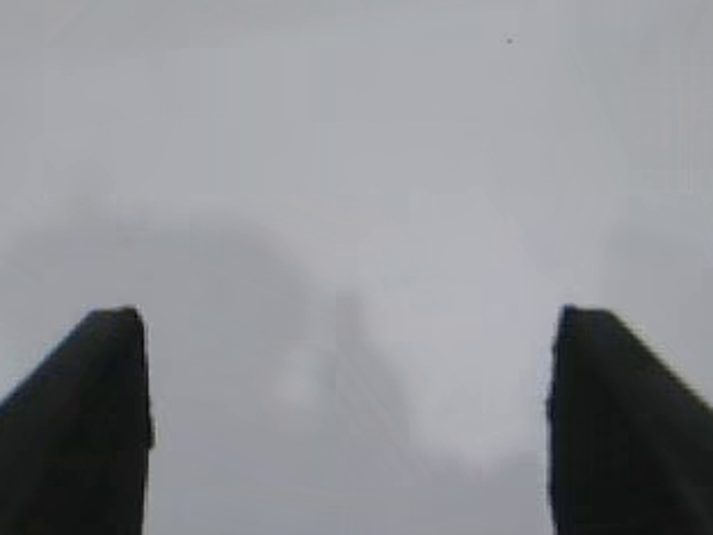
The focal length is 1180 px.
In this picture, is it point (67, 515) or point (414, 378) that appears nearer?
point (67, 515)

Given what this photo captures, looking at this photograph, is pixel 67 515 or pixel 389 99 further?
pixel 389 99

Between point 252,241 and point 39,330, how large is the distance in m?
0.063

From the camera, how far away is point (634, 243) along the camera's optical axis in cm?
33.3

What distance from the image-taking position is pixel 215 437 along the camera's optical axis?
1.079 ft

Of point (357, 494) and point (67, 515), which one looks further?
point (357, 494)

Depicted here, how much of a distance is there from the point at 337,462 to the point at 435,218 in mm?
72

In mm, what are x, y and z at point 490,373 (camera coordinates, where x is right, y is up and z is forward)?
(37, -29, 330)

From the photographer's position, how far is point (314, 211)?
1.095 feet

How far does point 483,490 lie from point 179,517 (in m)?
0.082

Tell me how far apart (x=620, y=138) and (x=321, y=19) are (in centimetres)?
9.3

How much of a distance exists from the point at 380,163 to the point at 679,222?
0.281 feet

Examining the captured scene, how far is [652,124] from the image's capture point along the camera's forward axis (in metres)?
0.335

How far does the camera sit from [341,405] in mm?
329

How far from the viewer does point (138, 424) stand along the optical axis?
118 millimetres

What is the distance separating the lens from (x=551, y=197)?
334 mm

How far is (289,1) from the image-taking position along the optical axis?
1.110 ft

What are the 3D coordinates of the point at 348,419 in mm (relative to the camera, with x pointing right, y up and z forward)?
(-2, -41, 329)

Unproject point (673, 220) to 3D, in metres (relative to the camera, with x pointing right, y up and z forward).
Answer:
(0.089, 0.013, 0.333)

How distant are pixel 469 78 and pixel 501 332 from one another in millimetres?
72

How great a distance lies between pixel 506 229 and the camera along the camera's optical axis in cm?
33.3
